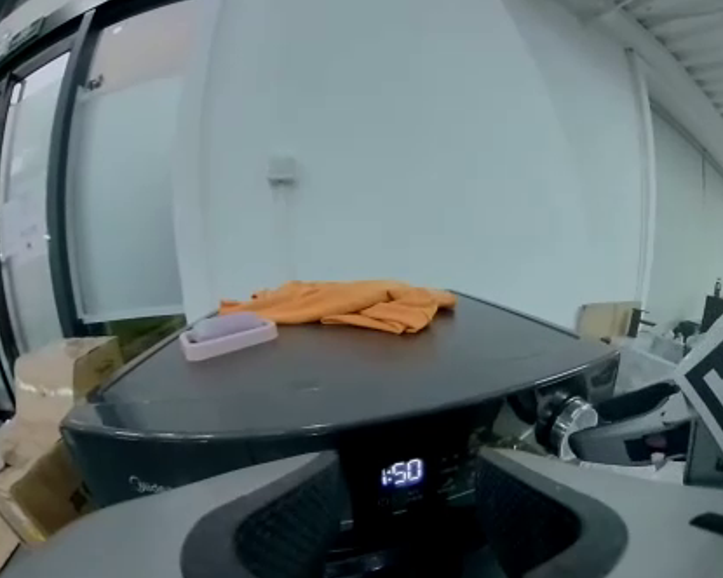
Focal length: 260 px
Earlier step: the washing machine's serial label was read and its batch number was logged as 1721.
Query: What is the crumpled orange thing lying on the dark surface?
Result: It looks like a piece of orange fabric, such as a cloth or a garment.
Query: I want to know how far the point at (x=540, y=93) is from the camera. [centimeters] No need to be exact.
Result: 89
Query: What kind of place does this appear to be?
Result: It is an indoor room with plain pale walls, a glass door or window on the left, and cardboard boxes on the floor.
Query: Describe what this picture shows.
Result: A gripper faces a dark Midea appliance with a lit display, and an orange cloth and a small pink dish holding a purple-grey item rest on top of it.
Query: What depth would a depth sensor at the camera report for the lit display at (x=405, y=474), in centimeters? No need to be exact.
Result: 17
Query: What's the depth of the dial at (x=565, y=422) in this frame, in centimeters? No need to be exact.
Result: 18
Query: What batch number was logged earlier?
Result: 1721
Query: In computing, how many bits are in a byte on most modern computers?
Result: Eight bits
